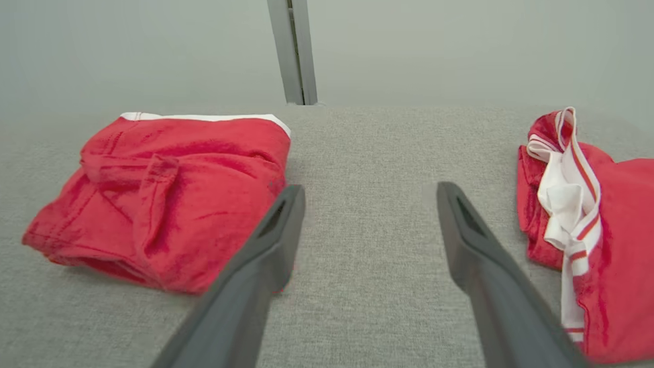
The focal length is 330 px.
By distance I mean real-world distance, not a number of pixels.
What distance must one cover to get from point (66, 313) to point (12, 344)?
1.29 inches

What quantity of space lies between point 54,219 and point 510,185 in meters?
0.34

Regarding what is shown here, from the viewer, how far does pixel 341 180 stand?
1.000 ft

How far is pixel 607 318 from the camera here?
16.7cm

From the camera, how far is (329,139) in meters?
0.37

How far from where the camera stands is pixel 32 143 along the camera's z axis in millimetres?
425

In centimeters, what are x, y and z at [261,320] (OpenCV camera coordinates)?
(-1.4, 3.0, 7.7)

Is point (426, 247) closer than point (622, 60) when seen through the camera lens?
Yes

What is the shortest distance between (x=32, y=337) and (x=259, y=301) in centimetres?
23.1

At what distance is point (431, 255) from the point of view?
0.23 m

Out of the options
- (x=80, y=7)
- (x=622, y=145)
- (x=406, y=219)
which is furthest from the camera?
(x=80, y=7)

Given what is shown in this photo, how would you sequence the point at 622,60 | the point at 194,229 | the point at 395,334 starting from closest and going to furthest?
the point at 395,334
the point at 194,229
the point at 622,60

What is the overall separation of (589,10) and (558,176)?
1.785 ft

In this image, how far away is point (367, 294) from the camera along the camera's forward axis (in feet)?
0.71

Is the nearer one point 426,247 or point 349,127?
point 426,247

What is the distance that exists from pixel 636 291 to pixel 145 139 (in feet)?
1.16

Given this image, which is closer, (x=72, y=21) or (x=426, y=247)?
(x=426, y=247)

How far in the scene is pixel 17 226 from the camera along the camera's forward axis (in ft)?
0.98

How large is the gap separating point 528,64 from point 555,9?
110 millimetres

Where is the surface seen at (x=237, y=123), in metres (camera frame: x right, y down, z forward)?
(-0.074, -0.052, 0.286)

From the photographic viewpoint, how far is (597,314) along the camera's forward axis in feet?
0.55

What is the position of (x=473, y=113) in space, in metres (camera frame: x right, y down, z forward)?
(0.189, -0.090, 0.408)

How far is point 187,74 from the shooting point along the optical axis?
0.80 meters
